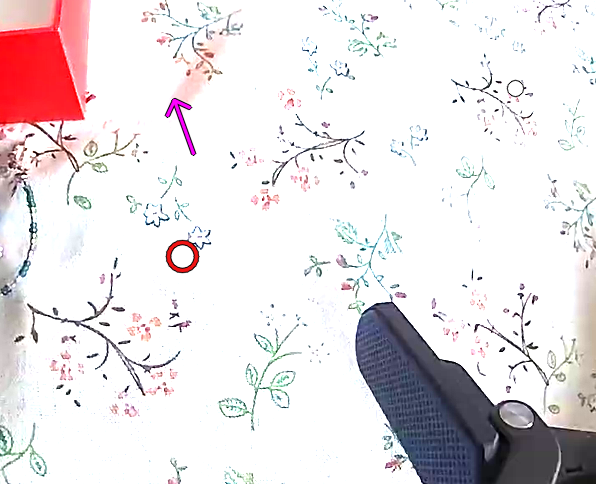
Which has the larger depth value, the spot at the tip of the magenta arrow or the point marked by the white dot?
point marked by the white dot

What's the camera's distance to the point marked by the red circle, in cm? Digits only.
18.2

